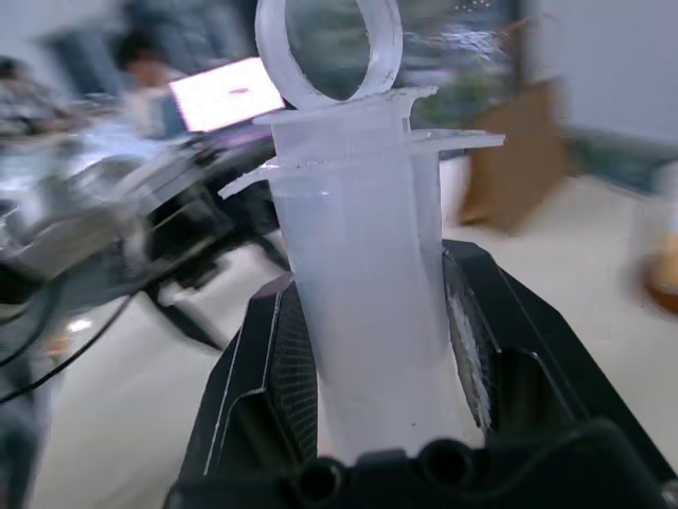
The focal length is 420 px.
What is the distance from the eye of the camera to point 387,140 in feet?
0.254

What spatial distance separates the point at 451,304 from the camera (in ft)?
0.284

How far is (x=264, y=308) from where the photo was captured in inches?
3.14

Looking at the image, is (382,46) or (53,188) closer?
(382,46)

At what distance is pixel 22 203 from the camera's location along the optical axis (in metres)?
0.285

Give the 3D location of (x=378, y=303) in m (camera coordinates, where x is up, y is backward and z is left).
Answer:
(-0.010, -0.085, -0.009)

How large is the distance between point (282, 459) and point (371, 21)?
80 millimetres

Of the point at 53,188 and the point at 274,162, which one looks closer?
the point at 274,162

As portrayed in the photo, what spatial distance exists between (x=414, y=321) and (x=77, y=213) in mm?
272

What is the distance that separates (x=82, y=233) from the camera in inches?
11.06

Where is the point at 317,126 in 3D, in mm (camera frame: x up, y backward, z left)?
(24, -78, 3)

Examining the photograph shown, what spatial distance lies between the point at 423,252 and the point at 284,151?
3.4cm

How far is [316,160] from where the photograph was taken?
0.081 m

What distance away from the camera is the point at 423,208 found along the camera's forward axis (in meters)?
0.082

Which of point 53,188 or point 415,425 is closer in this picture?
point 415,425

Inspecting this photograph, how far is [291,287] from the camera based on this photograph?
0.290 feet

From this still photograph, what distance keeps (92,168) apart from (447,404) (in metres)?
0.295

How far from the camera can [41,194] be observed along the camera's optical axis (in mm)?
286

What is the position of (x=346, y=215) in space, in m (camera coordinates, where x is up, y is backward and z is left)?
(0.007, -0.080, -0.003)

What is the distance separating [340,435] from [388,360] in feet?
0.074

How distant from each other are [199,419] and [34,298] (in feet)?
0.963
